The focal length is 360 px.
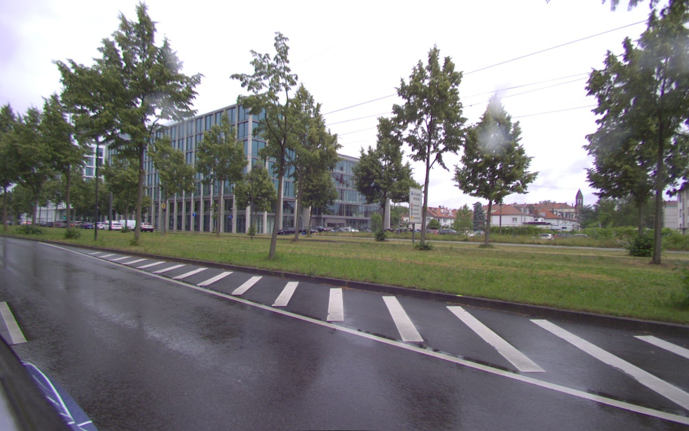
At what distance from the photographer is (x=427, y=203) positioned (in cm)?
2007

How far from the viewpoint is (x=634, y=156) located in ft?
75.5

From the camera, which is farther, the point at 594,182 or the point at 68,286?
the point at 594,182

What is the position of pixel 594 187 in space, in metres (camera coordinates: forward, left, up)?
(26.65, -19.00, 1.93)

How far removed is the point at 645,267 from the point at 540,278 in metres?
7.11

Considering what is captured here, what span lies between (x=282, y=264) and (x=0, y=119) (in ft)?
140

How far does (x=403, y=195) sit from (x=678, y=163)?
67.1ft

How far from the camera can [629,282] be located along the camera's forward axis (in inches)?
340

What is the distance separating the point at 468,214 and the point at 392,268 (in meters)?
51.7

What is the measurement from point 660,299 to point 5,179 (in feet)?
161

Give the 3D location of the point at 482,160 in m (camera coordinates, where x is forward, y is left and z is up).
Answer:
(30.53, -12.18, 4.43)

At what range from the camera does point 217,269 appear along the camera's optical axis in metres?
10.6

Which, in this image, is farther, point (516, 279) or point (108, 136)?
point (108, 136)

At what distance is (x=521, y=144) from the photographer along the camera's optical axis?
28740 millimetres

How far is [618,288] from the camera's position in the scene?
7663 millimetres

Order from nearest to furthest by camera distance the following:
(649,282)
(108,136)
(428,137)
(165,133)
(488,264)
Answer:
(649,282), (488,264), (108,136), (428,137), (165,133)

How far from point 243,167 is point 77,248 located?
54.0ft

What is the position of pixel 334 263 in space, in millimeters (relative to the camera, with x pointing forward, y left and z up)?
(10270, 138, -1381)

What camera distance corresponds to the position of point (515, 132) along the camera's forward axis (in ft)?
93.0

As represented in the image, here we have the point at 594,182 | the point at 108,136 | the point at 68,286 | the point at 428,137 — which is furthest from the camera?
the point at 594,182

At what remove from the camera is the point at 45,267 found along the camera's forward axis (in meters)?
10.8

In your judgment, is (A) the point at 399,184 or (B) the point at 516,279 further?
(A) the point at 399,184

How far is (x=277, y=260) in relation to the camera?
11079mm
